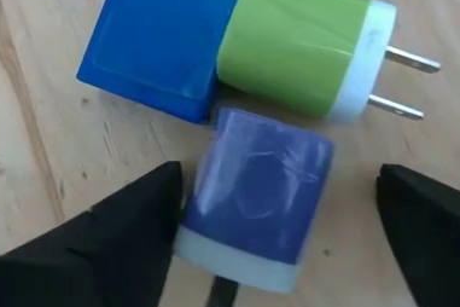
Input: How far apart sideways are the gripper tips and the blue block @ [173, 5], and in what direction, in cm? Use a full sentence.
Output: The left/right displacement of the blue block @ [173, 5] relative to the tool tip is 2.7 cm to the left.
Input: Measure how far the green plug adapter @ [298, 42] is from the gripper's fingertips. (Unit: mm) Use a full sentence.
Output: The green plug adapter @ [298, 42] lies roughly 40 mm from the fingertips.
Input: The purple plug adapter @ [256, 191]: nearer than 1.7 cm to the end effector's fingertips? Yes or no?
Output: no
